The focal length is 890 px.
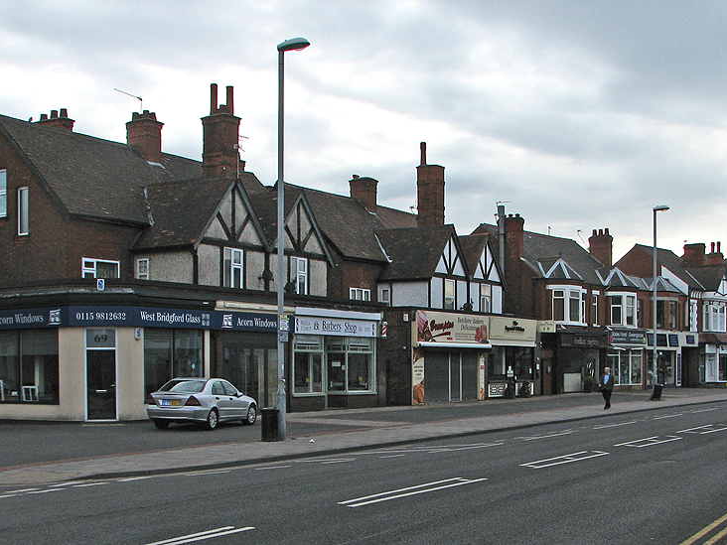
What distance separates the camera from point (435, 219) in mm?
49885

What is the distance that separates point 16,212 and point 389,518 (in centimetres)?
2723

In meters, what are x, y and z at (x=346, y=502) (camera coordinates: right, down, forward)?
(-0.24, 3.17, 12.31)

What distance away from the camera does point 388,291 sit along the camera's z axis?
4490cm

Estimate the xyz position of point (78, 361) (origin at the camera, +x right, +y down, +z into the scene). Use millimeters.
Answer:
(-8831, 2781, 28321)

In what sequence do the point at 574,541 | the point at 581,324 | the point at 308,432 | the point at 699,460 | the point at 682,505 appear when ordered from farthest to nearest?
1. the point at 581,324
2. the point at 308,432
3. the point at 699,460
4. the point at 682,505
5. the point at 574,541

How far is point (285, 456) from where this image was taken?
63.0 feet

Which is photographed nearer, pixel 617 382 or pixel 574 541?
pixel 574 541

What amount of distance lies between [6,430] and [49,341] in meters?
3.60

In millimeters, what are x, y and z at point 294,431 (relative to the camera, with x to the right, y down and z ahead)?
(-1965, 4543, 25692)

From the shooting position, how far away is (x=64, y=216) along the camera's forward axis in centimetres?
3259

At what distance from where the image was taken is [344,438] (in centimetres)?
2344

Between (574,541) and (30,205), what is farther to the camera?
(30,205)

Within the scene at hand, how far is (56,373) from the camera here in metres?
28.9

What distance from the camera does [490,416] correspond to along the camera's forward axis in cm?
3286

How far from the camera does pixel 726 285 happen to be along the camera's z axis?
68490 millimetres

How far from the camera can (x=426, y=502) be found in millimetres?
12291

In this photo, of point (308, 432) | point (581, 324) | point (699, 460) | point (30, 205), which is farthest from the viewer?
point (581, 324)

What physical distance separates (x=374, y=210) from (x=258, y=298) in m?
19.7

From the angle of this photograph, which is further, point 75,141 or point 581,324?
point 581,324

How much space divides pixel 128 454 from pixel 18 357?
40.1ft

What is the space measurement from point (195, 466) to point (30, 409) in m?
14.1

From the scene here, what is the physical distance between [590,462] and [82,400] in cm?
1693
